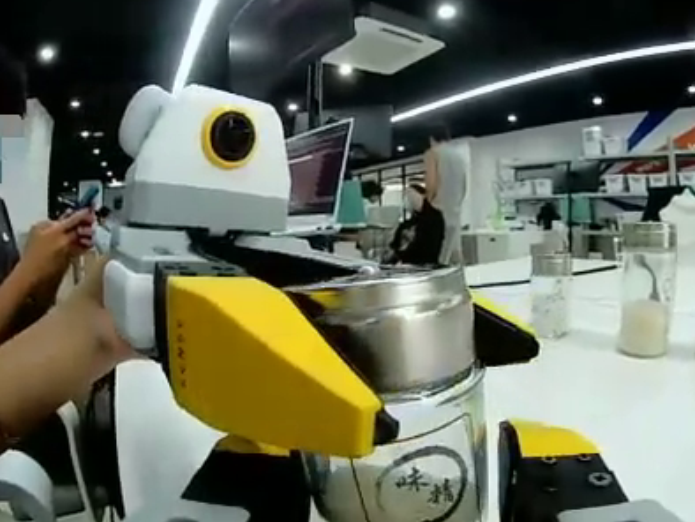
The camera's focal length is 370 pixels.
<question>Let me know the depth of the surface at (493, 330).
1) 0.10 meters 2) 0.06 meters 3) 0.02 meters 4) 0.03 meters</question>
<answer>1)</answer>
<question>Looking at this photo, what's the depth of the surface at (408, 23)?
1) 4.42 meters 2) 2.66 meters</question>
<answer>2)</answer>
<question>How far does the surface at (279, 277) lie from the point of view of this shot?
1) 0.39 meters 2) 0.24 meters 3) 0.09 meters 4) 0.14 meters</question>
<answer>4)</answer>
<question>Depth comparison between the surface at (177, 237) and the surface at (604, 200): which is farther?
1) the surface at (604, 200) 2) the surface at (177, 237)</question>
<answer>1)</answer>
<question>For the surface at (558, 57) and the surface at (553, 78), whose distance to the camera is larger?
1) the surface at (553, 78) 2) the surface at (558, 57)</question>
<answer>1)</answer>
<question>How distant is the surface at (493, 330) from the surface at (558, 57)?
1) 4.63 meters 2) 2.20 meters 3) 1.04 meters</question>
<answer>1)</answer>
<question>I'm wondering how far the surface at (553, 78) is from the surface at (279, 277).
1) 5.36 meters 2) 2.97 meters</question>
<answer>1)</answer>
